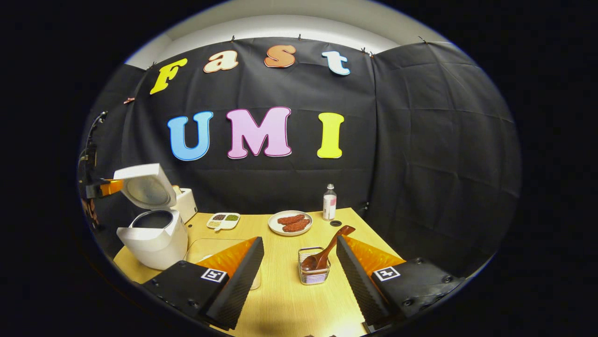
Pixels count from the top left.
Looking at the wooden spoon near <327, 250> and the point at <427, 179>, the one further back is the point at <427, 179>.
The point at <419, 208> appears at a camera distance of 0.646 m.
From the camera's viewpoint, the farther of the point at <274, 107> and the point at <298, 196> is the point at <298, 196>.
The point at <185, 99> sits 0.610 m from the camera.
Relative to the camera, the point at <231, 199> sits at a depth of 0.822 m.
